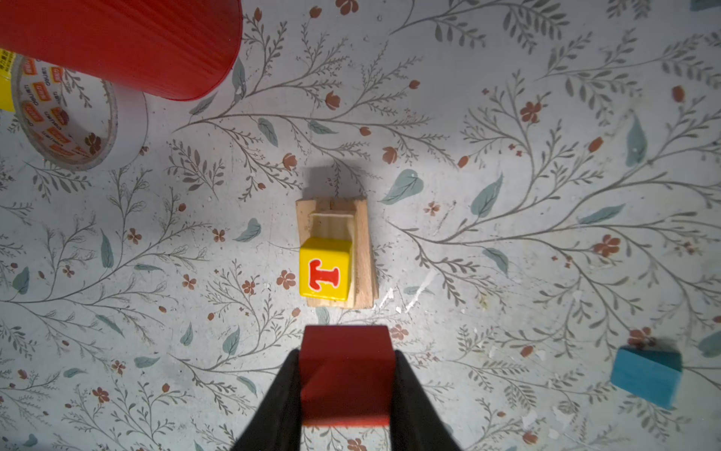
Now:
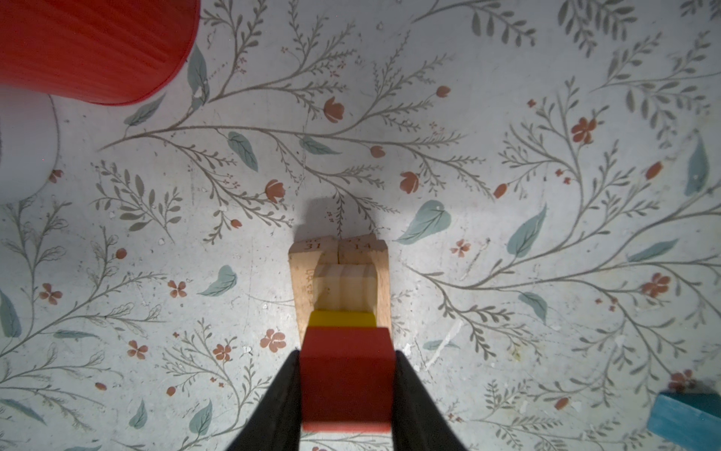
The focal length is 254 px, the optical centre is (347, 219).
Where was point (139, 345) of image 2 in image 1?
[190, 278]
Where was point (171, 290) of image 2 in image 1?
[215, 236]
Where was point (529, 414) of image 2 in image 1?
[498, 359]
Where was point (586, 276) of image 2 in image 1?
[541, 236]
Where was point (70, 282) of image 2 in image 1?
[147, 227]
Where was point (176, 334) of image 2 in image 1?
[216, 270]
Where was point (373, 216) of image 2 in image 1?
[362, 181]
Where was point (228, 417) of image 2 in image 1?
[251, 341]
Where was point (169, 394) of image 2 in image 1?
[209, 318]
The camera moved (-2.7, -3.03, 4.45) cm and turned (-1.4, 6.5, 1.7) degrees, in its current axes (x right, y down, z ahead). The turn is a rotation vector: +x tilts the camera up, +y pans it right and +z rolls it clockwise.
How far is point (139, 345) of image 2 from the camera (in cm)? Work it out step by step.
Same point in image 1: (190, 278)
Lens distortion: small, but non-square pixels can throw off triangulation
Depth ~ 17.1 cm
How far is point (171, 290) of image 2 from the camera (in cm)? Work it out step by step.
Same point in image 1: (215, 236)
Lens distortion: small
With the camera's turn undone = (215, 236) rotated by (1.4, -6.5, -1.7) degrees = (177, 235)
Disparity in y = 235 - 290 = -55 px
Pixels from centre = 235 - 219 = 16 px
Depth = (focal length * move down - pixels from centre * move ahead) / disparity = (254 * (-3.03) - 16 * 4.45) / (-55) = (-769.62 - 71.2) / (-55) = -840.82 / (-55) = 15.3 cm
